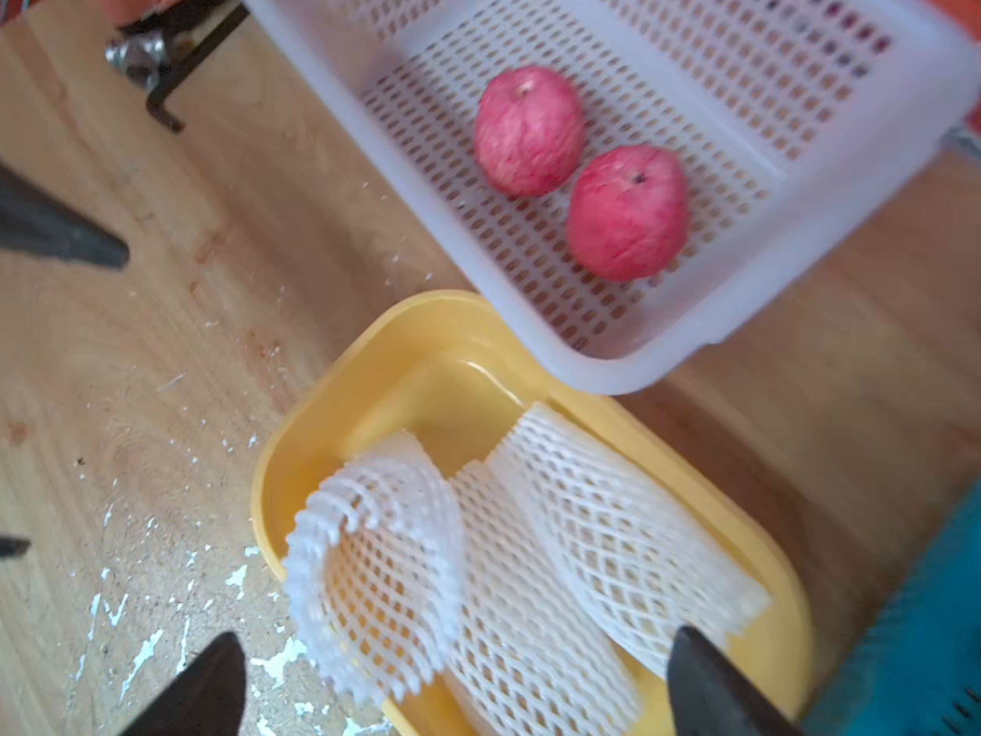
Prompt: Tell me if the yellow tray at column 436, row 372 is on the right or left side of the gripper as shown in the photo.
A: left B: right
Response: A

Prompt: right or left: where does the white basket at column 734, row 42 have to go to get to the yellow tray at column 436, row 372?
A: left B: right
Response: A

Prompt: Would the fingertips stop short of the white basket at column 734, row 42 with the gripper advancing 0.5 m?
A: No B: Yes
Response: A

